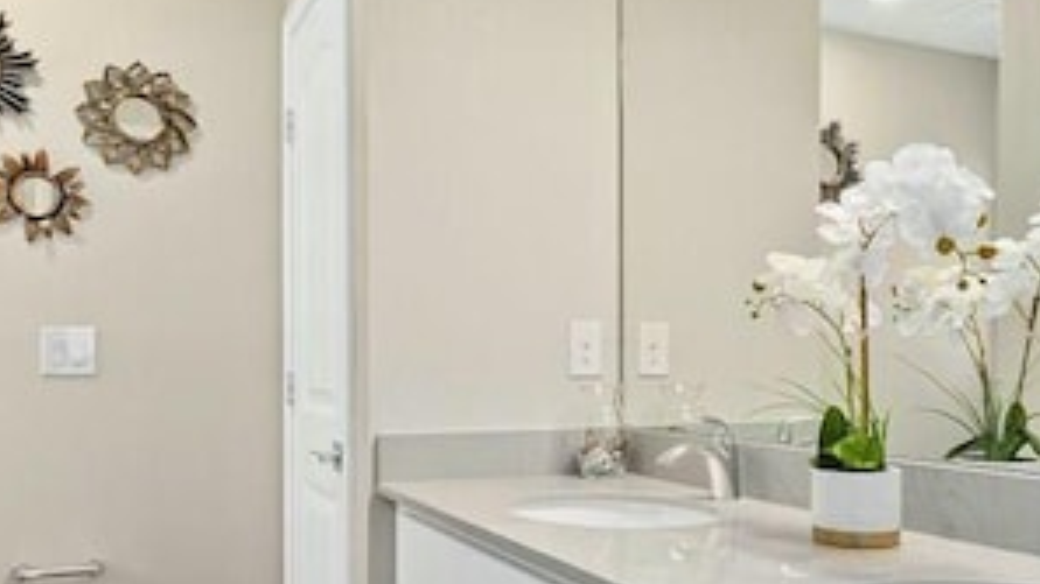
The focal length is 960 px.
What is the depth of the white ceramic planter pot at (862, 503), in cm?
128.6
